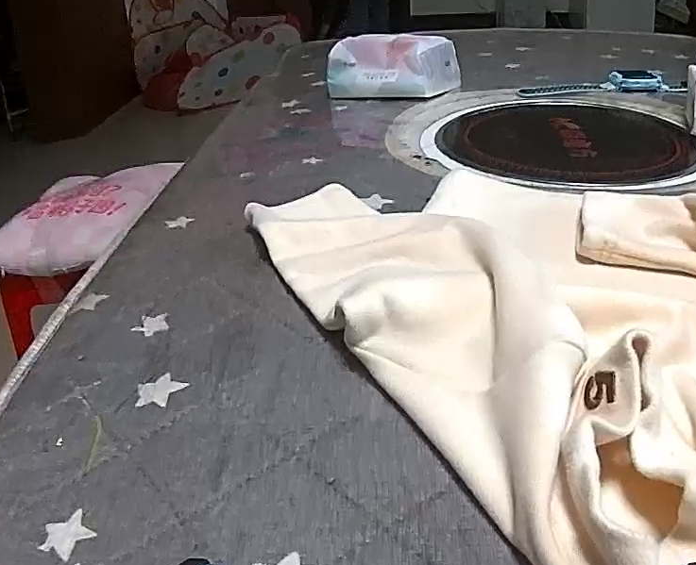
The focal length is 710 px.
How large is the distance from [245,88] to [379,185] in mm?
3082

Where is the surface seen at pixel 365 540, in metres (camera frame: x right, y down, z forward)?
(0.005, 0.086, 0.225)

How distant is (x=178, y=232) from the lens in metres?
0.479

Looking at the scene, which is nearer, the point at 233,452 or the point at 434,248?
the point at 233,452

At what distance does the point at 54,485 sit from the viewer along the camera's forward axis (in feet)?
0.885

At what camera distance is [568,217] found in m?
0.407

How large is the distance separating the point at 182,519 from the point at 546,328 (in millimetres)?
152

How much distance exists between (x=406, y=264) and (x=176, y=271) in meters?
0.152

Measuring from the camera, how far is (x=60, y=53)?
3.355 m

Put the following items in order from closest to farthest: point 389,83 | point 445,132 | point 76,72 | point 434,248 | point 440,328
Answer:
point 440,328 < point 434,248 < point 445,132 < point 389,83 < point 76,72

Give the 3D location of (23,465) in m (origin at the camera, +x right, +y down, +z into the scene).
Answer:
(-0.148, 0.075, 0.284)

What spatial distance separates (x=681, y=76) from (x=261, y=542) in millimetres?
785

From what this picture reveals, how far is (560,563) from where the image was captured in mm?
186

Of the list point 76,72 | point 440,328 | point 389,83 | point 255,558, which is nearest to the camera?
point 255,558

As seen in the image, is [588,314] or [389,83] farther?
[389,83]

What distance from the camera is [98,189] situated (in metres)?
1.044

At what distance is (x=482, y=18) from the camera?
15.177ft

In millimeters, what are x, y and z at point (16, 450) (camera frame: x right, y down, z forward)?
(-155, 70, 292)

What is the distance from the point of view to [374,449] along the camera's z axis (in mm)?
264

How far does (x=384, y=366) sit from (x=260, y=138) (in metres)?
0.409

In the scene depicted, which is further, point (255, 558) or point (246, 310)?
point (246, 310)

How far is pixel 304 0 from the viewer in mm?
4173

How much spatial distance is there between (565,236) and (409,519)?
217 millimetres
